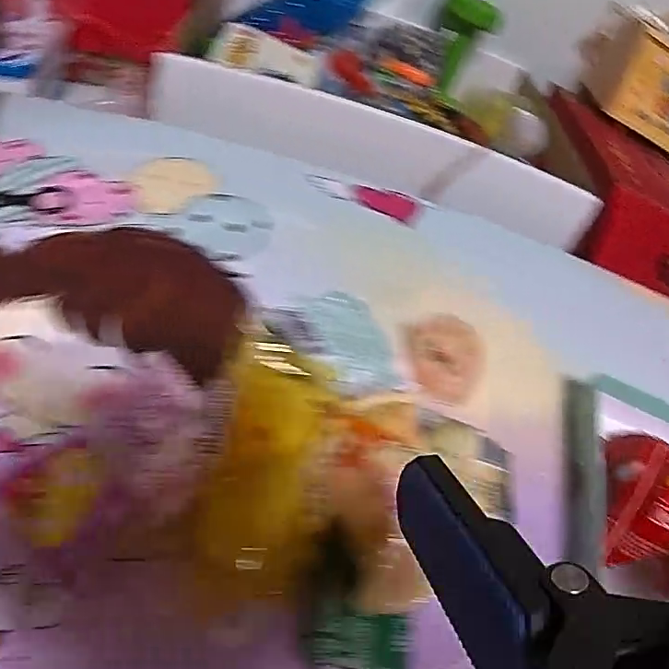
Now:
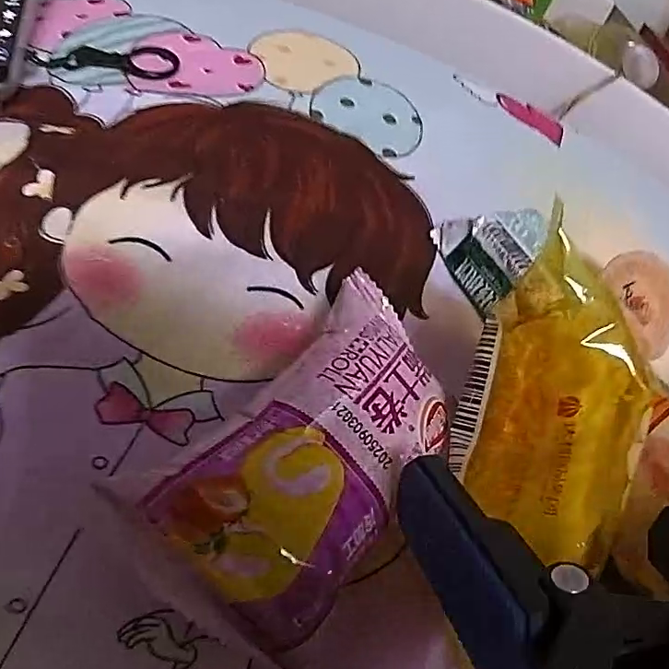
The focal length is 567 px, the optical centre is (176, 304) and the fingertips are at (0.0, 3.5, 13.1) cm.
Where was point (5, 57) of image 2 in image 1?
out of view
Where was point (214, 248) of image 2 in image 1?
[73, 341]
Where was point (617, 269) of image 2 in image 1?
[420, 332]
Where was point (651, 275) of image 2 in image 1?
[454, 334]
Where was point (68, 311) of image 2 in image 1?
out of view
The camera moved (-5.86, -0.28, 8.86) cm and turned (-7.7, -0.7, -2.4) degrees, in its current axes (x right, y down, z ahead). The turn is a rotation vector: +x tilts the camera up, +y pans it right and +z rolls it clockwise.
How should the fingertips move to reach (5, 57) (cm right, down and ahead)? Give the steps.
Match in image 1: out of view, so can't triangulate
Depth ~ 21.2 cm
Right of the camera ~ -7.1 cm
Down from the camera ~ -10.3 cm
Offset = (right, down, depth) - fingertips = (-7.1, -10.3, 21.2) - (0.0, 3.5, 13.1) = (-7.1, -13.8, 8.1) cm
Would closing now pinch that exact spot? no
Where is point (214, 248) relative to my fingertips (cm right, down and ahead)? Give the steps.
Match in image 1: (73, 341)
Lens distortion: small
With the camera's turn undone = (73, 341) rotated by (7.7, 0.7, 2.4) degrees = (80, 261)
Shift in x = 80 - 214 = -134 px
Pixels from centre = 80 - 176 = -96 px
Depth = (focal length * move right - pixels from centre * move ahead) / shift = (567 * (-5.86) - (-96) * 8.86) / (-134) = (-3322.62 - (-850.56)) / (-134) = -2472.06 / (-134) = 18.4 cm
Right of the camera = (x - centre x) * depth / focal length = (214 - 176) * 18.4 / 567 = 1.2 cm
Down from the camera = (y - centre y) * depth / focal length = (248 - 304) * 18.4 / 567 = -1.8 cm
Offset = (right, down, depth) - fingertips = (1.2, -1.8, 18.4) - (0.0, 3.5, 13.1) = (1.2, -5.3, 5.3) cm
Would closing now pinch that exact spot? no
